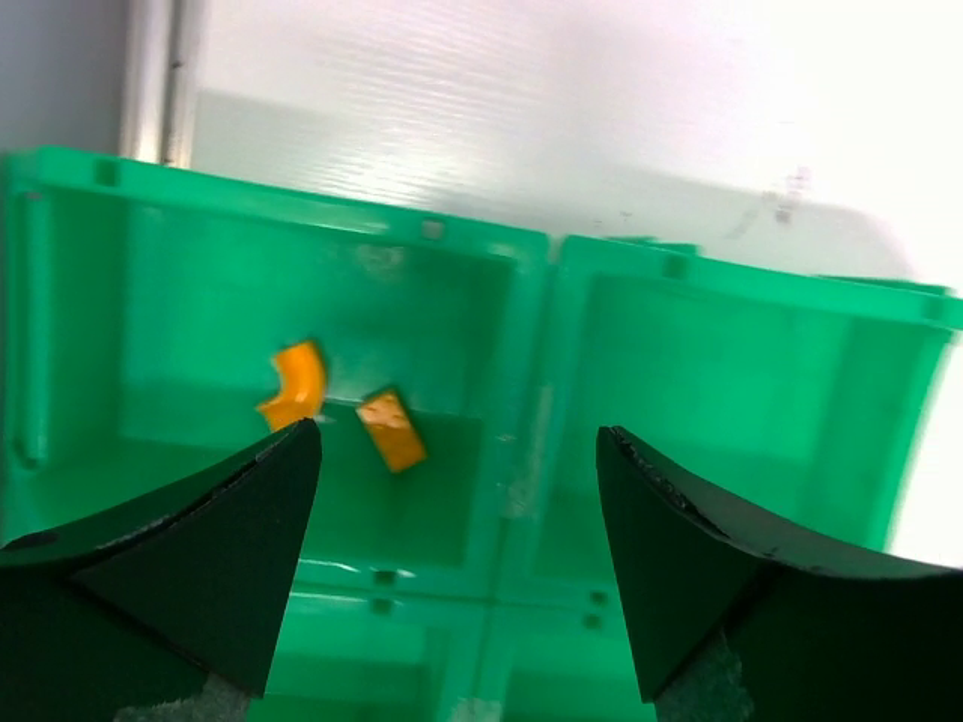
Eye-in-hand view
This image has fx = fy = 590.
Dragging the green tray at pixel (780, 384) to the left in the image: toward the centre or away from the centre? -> toward the centre
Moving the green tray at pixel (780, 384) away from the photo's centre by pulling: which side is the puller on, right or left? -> right
